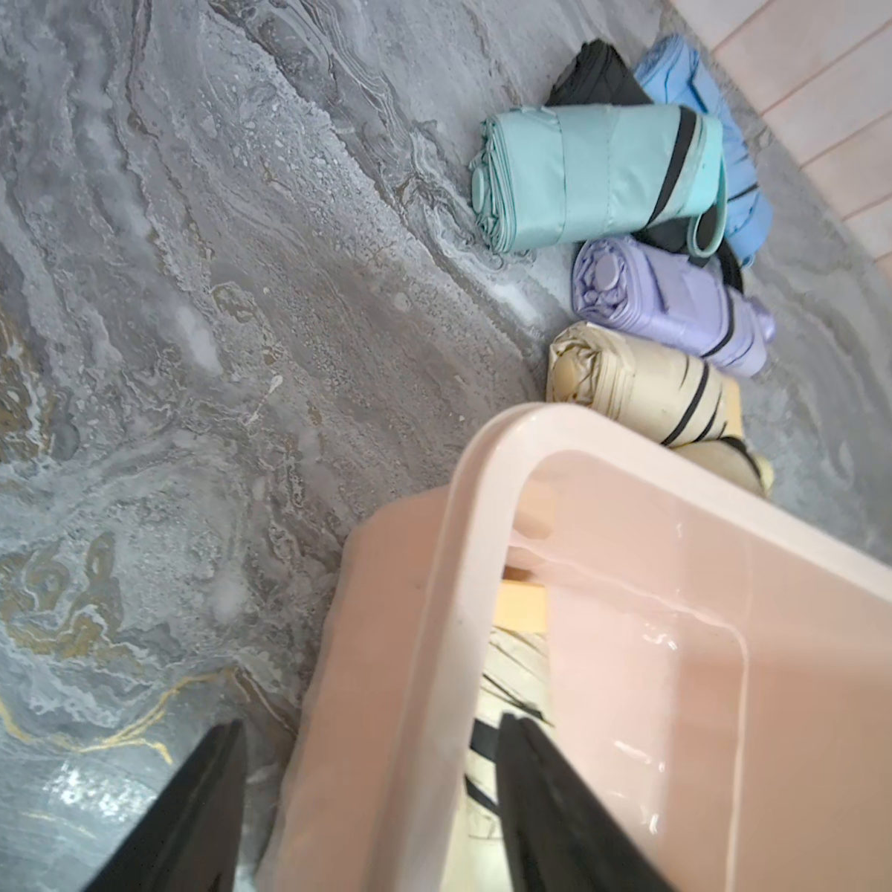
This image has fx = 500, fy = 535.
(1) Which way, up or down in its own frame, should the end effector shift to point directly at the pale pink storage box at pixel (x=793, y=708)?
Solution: Move down.
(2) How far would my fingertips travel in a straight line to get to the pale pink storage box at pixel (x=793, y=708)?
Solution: I estimate 286 mm.
